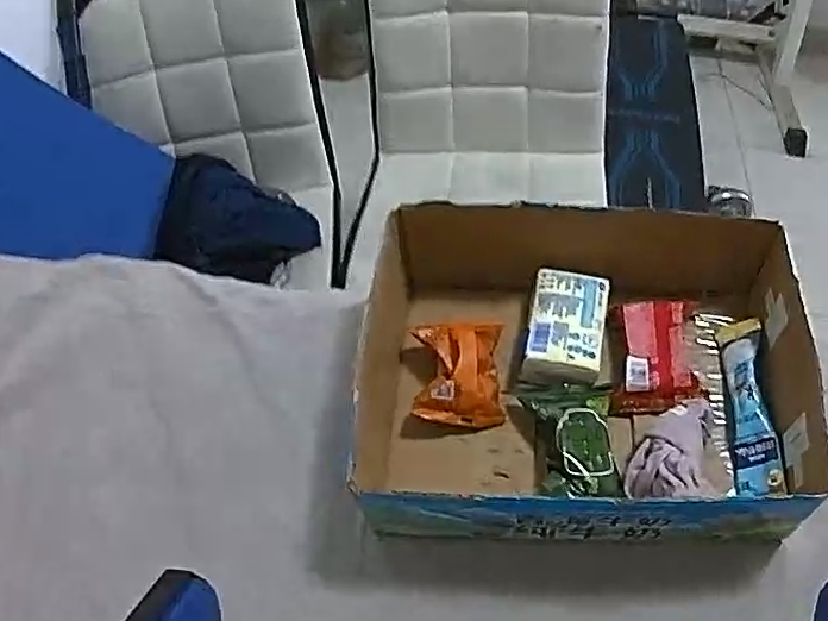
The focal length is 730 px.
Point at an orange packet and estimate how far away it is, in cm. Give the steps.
Position in the image: (457, 372)
Opposite edges: (458, 320), (458, 432)
Span in the image = 432 - 320 = 112 px
True span ~ 9.0 cm
Depth = focal length * true span / span in the image = 730 * 9.0 / 112 = 58.7 cm
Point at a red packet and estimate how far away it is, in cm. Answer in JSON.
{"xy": [656, 353], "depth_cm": 59.3}
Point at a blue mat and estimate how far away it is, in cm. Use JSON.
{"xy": [20, 160], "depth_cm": 77.3}
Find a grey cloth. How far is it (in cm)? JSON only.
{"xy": [93, 456], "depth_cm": 56.4}
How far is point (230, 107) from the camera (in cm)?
105.7
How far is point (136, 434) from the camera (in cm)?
57.9
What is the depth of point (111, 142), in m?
0.923
